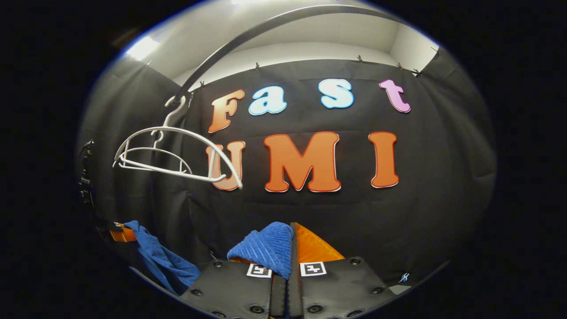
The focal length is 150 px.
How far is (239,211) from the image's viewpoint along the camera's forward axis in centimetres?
77.6

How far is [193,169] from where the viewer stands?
2.975 ft

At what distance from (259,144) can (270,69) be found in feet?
2.316

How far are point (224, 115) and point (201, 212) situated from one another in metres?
0.816

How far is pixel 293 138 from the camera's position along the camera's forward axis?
73.8 cm

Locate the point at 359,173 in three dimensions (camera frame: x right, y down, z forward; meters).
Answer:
(0.362, 0.056, 0.625)

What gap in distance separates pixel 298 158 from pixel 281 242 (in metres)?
0.635

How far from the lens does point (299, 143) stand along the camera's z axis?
72.6 cm

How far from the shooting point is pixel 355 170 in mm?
631

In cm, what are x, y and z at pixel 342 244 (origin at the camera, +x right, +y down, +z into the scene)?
(30.4, 49.1, 59.2)

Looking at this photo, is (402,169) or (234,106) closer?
(402,169)

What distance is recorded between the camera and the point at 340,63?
2.422 feet

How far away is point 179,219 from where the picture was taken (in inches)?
30.59

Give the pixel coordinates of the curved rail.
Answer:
(263, 26)

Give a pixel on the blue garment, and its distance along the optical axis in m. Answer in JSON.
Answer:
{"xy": [266, 248], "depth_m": 0.082}

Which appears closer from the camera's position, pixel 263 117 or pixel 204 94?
pixel 263 117

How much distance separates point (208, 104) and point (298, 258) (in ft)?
4.172

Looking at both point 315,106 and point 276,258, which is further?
point 315,106

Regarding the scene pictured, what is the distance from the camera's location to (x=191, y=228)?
2.794 feet
